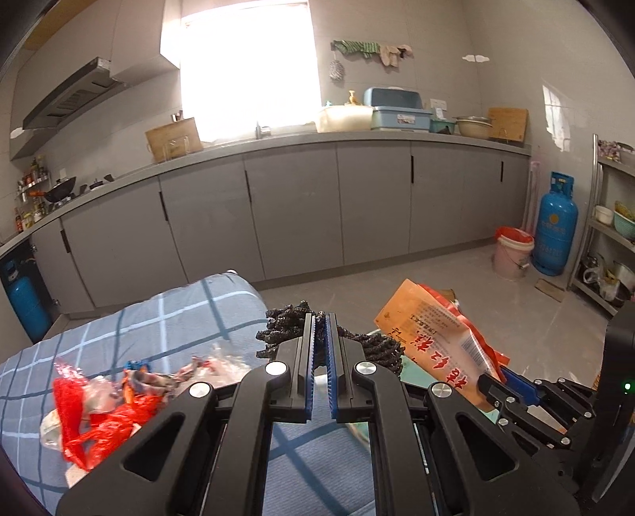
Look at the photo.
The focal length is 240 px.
**Please report the distance between the lens and pixel x=183, y=230. Reply in plain English.**
Pixel x=183, y=230 has a depth from the camera of 1.060m.

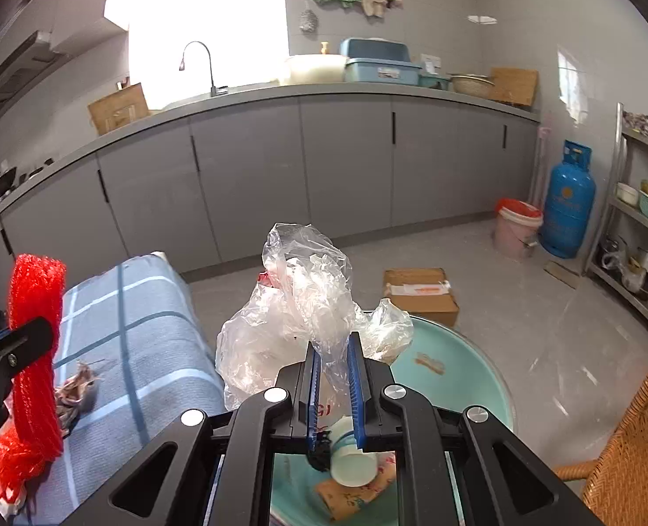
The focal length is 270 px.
**Please report the distance between the lens and pixel x=300, y=159. Reply in plain English.**
Pixel x=300, y=159 has a depth from the camera of 1.035m.

